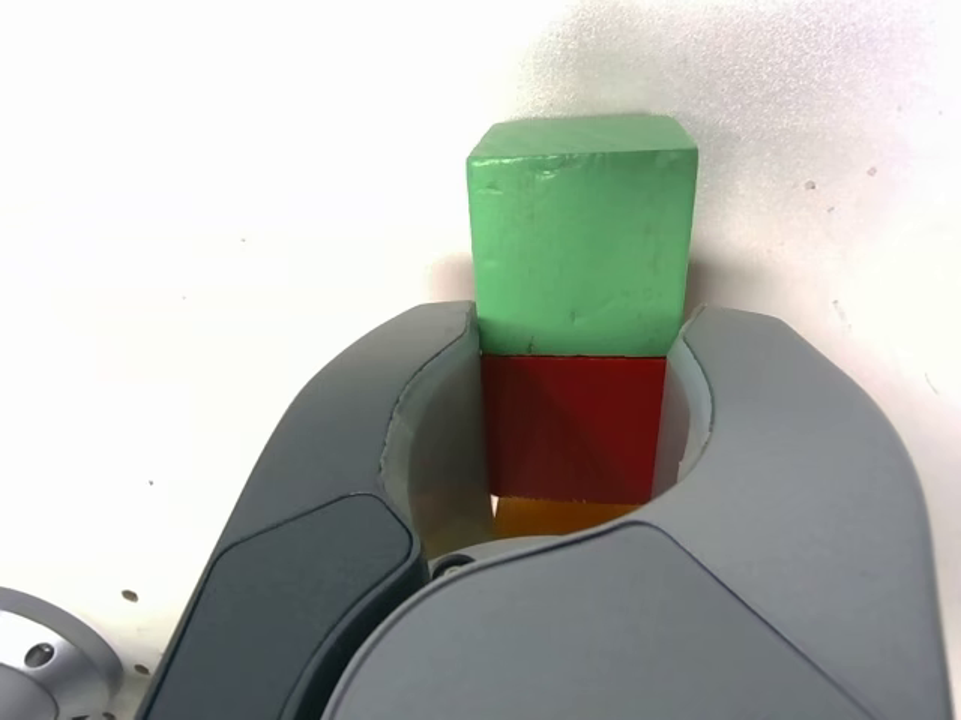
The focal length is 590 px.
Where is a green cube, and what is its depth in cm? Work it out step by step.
Location: (583, 231)
Edges: (472, 236), (689, 236)
Apparent size = 689 - 472 = 217 px
Real size ≈ 3.8 cm
Distance = focal length × real size / apparent size = 590 × 3.8 / 217 = 10.3 cm
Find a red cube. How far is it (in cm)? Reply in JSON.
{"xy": [571, 429], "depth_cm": 11.9}
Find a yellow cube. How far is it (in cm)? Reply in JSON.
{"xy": [559, 515], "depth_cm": 13.0}
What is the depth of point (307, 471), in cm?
8.1
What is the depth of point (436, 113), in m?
0.153
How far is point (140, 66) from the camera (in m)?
0.158
